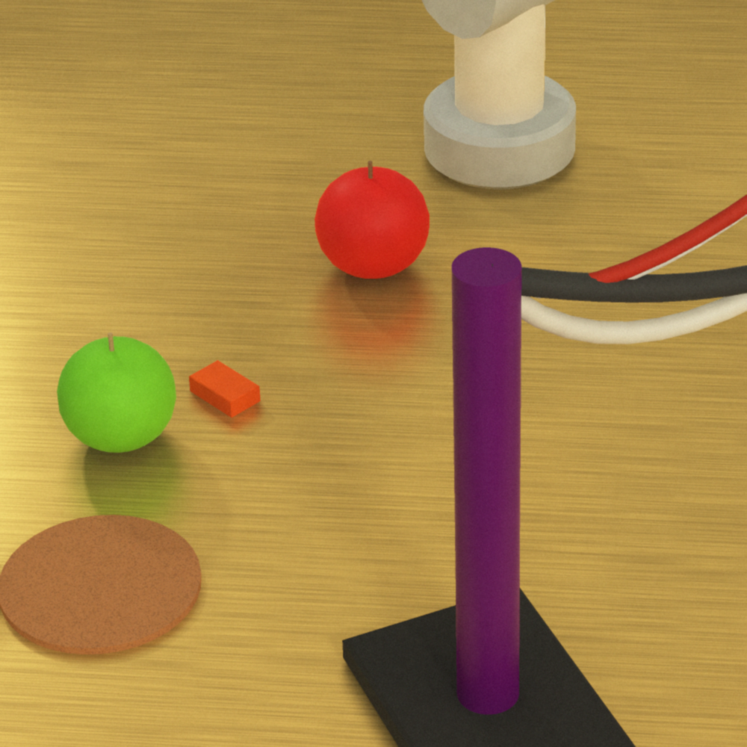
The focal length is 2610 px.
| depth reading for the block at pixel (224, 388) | 1.36 m |
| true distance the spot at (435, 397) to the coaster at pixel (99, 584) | 0.22 m |
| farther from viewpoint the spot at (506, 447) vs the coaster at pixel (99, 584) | The coaster at pixel (99, 584) |
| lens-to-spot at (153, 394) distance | 1.31 m |
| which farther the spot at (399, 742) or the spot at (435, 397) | The spot at (435, 397) |
